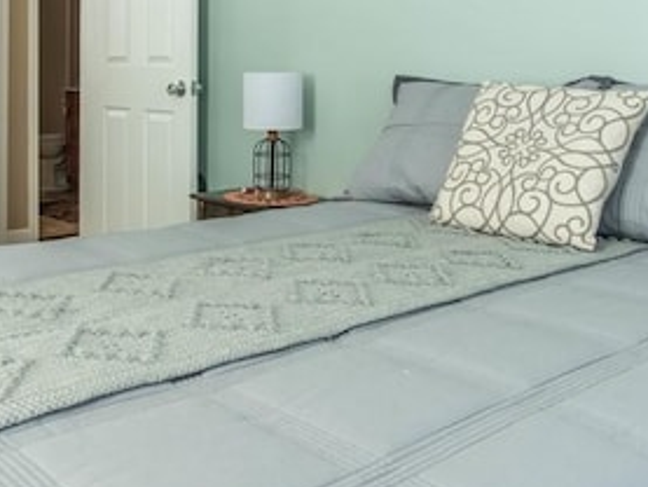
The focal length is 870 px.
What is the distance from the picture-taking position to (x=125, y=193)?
3784 millimetres

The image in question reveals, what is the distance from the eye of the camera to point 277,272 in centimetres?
163

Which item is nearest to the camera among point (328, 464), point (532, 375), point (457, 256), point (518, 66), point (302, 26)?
point (328, 464)

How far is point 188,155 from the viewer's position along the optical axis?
347 centimetres

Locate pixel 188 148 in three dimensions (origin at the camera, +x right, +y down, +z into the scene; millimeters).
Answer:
(-552, -384, 3464)

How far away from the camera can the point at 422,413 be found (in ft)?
3.33

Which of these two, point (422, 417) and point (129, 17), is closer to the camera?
point (422, 417)

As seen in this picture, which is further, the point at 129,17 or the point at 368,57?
the point at 129,17

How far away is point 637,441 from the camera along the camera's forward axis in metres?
1.00

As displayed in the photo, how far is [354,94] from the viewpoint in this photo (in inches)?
122

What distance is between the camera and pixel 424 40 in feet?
9.36

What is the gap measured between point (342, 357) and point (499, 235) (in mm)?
936

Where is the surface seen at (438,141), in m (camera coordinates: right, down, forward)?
(0.30, -0.28, 2.36)

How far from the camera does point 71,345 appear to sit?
1.15 meters

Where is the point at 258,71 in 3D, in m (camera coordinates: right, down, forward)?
(-0.26, -0.69, 3.44)

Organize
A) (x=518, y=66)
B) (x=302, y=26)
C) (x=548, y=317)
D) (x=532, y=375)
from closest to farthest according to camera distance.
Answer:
(x=532, y=375) → (x=548, y=317) → (x=518, y=66) → (x=302, y=26)

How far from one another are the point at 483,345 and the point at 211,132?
2581 mm

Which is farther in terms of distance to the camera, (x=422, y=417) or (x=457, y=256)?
(x=457, y=256)

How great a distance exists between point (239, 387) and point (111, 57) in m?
3.00

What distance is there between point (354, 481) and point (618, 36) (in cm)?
192

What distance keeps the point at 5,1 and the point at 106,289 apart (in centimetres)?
378

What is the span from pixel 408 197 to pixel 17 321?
1.34m

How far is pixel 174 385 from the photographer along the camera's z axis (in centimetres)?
108
